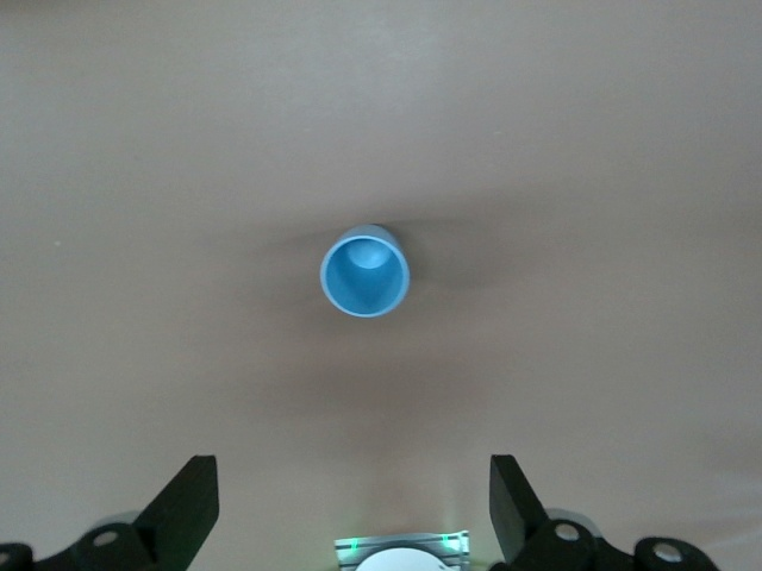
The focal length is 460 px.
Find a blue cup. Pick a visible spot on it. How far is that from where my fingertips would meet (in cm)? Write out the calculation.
Where the fingertips would meet: pixel (355, 464), depth ≈ 16.4 cm
Blue cup: pixel (363, 270), depth ≈ 51.9 cm
Ahead = object depth − fingertip depth = 51.9 − 16.4 = 35.5 cm
Right of the fingertips ≈ -1.3 cm
Down from the fingertips ≈ -8.5 cm
Total distance = √(ahead² + right² + down²) = √(35.5² + (-1.3)² + (-8.5)²) = 36.5 cm
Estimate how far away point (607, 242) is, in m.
0.515
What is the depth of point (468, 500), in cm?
66.1
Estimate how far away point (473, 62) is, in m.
0.445
